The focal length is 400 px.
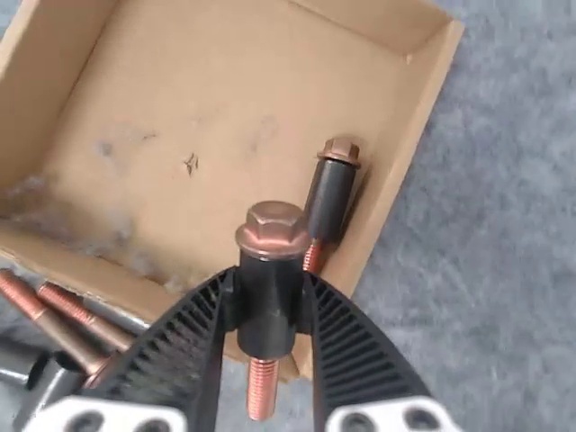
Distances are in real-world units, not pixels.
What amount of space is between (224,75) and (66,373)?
16.0cm

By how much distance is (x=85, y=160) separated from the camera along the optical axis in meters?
0.20

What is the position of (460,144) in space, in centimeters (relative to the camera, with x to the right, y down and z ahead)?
(8.4, -3.7, 21.0)

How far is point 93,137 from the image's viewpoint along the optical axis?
0.20 metres

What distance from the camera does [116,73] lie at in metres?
0.21

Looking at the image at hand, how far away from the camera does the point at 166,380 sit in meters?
0.08

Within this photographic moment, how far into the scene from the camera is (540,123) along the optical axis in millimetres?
216

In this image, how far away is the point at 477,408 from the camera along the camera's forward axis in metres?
0.20

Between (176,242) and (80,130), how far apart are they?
7.3 centimetres

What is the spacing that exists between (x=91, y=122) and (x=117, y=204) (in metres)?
0.04

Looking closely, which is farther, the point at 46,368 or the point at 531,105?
the point at 531,105

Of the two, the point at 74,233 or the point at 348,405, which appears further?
the point at 74,233

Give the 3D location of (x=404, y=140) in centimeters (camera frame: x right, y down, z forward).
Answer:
(4.8, -3.4, 18.2)

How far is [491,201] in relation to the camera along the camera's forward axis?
0.21 m

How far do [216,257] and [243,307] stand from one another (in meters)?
0.08

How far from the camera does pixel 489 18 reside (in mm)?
217
